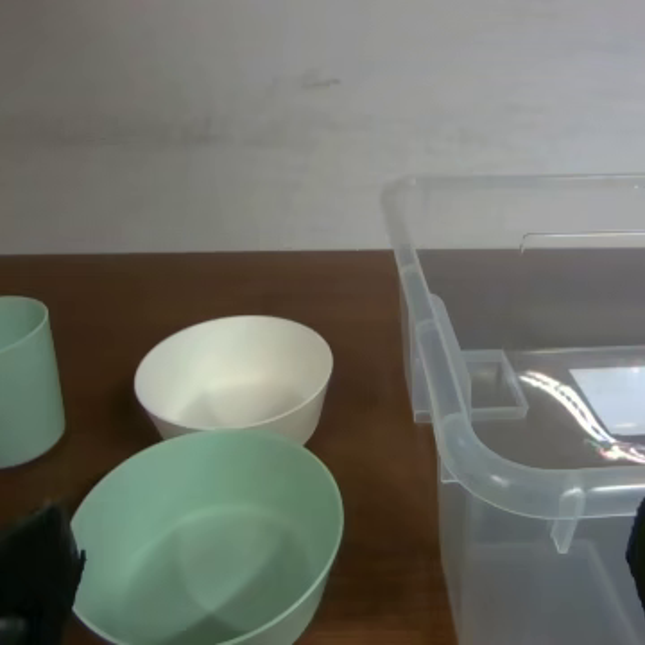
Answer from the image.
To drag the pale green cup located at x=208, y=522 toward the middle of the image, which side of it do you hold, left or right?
right
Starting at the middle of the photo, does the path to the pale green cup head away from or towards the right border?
away from
